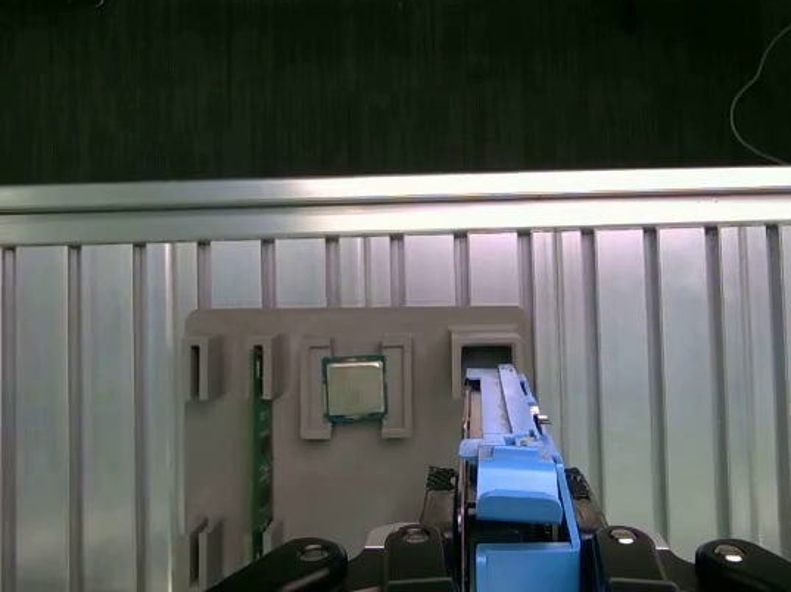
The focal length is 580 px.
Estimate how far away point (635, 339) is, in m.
0.363
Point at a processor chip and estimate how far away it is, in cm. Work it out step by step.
Location: (355, 379)
Edges: (353, 356), (356, 419)
Size in pixels = √((356 - 353)² + (419 - 356)²) = 63 px
Physical size ≈ 3.6 cm
Distance from the camera = focal length × physical size / size in pixels = 580 × 3.6 / 63 = 33.1 cm
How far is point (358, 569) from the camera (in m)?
0.102
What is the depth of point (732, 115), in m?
1.216
